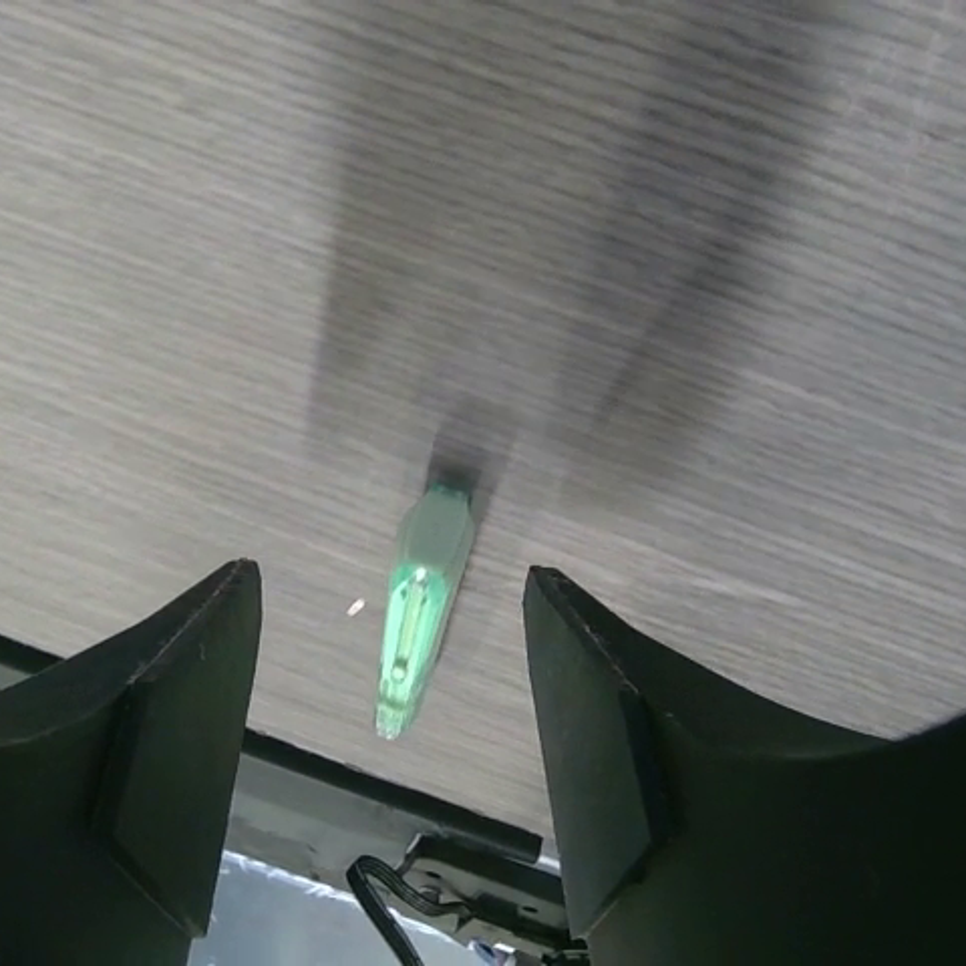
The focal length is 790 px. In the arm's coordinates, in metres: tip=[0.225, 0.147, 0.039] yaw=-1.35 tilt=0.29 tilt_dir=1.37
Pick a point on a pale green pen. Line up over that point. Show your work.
Pale green pen: at (425, 592)
Where the gripper would land: (397, 554)
Error right in the image ≈ 0.007 m
Error up in the image ≈ -0.005 m
Image right, in the arm's axes = (cos(yaw), sin(yaw)) = (cos(-1.35), sin(-1.35)) = (0.219, -0.976)
Image up, in the arm's axes = (-sin(yaw), cos(yaw)) = (0.976, 0.219)
Move = error right * image right + error up * image up = 0.007 * (0.219, -0.976) + (-0.005) * (0.976, 0.219) = (-0.003, -0.008) m
Target = tip + move = (0.225, 0.147) + (-0.003, -0.008) = (0.222, 0.139) m
Length of the move = sqrt((-0.003)^2 + (-0.008)^2) = 0.009 m
Already lined up (within 0.02 m)? 0.009 < 0.02, so yes
